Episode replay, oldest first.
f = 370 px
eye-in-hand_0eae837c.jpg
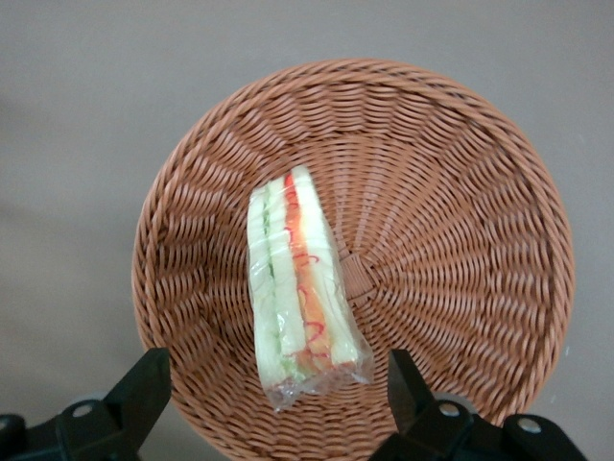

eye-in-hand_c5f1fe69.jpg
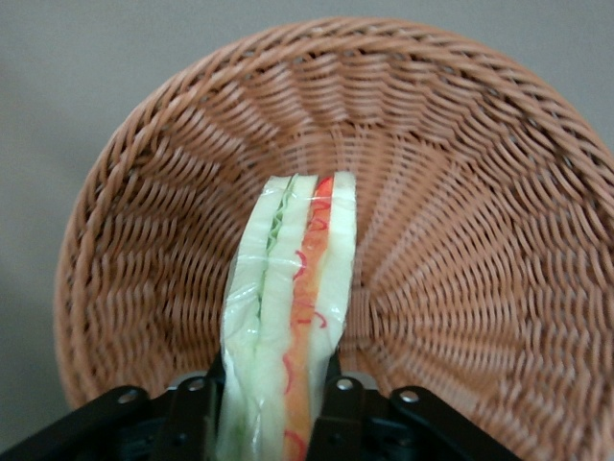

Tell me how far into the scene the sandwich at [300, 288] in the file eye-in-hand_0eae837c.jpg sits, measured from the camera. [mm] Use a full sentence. In camera coordinates, the sandwich at [300, 288] in the file eye-in-hand_0eae837c.jpg has a depth of 198 mm.
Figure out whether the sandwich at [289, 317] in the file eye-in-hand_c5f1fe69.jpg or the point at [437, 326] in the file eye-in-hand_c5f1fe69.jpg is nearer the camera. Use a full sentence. Of the point at [437, 326] in the file eye-in-hand_c5f1fe69.jpg and the sandwich at [289, 317] in the file eye-in-hand_c5f1fe69.jpg, the shallower in depth is the sandwich at [289, 317] in the file eye-in-hand_c5f1fe69.jpg.
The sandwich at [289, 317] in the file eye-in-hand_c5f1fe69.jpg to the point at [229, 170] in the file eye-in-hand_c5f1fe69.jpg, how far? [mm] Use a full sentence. The Euclidean distance from the sandwich at [289, 317] in the file eye-in-hand_c5f1fe69.jpg to the point at [229, 170] in the file eye-in-hand_c5f1fe69.jpg measures 109 mm.
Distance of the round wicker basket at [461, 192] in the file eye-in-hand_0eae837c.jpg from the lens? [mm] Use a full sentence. Looking through the camera, the round wicker basket at [461, 192] in the file eye-in-hand_0eae837c.jpg is about 282 mm away.
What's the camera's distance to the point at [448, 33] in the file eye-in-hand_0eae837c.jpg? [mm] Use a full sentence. The estimated depth of the point at [448, 33] in the file eye-in-hand_0eae837c.jpg from the camera is 280 mm.
